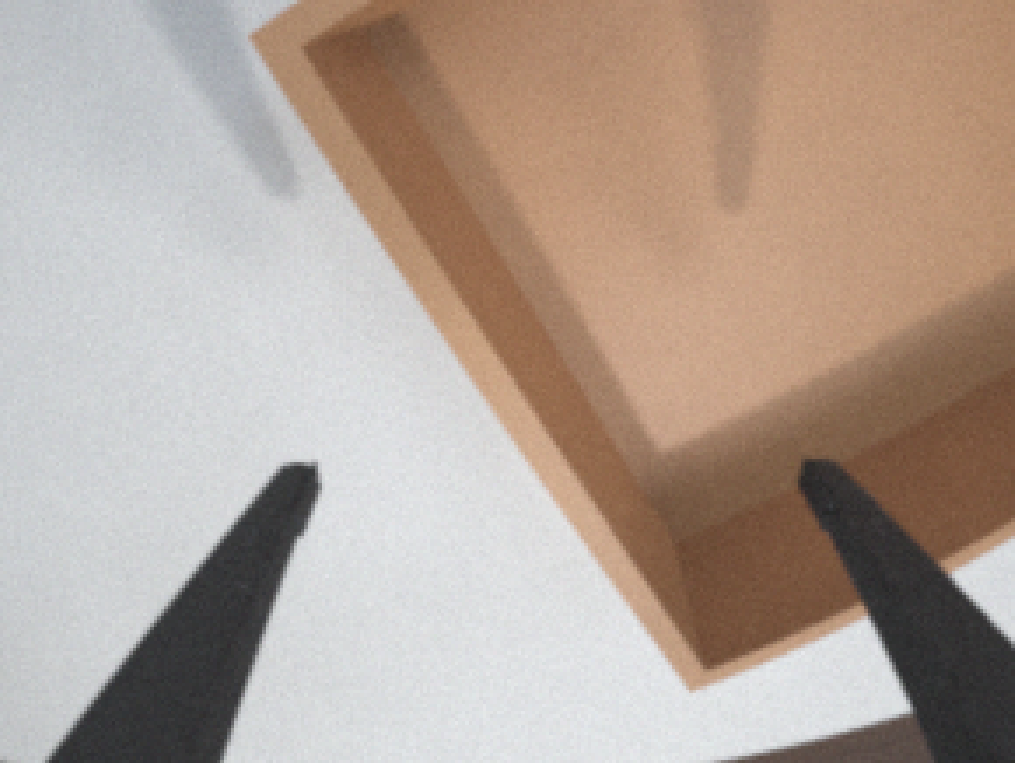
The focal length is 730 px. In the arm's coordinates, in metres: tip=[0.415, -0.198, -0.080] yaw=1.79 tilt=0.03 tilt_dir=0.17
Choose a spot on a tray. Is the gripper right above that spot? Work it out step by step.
Tray: at (827, 148)
Where the gripper would land: (564, 469)
Offset right in the image ≈ 0.059 m
Offset up in the image ≈ 0.048 m
Image right, in the arm's axes = (cos(yaw), sin(yaw)) = (cos(1.79), sin(1.79)) = (-0.217, 0.976)
Image up, in the arm's axes = (-sin(yaw), cos(yaw)) = (-0.976, -0.217)
Move = offset right · image right + offset up · image up = 0.059 · (-0.217, 0.976) + 0.048 · (-0.976, -0.217) = (-0.060, 0.047) m
Goal = tip + move = (0.415, -0.198) + (-0.060, 0.047) = (0.355, -0.151) m
Distance to move = √((-0.060)² + 0.047²) = 0.076 m
Lined up (within 0.02 m)? 0.076 ≥ 0.02, so no
